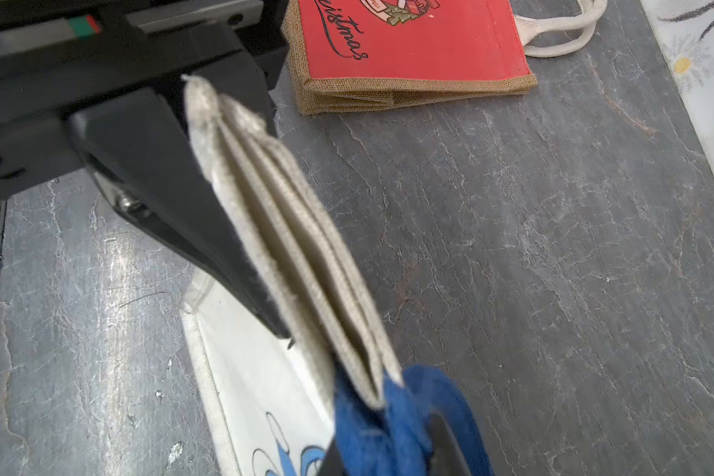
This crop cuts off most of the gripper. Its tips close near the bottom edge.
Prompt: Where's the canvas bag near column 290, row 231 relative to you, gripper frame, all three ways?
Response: left 24mm, up 48mm, forward 17mm

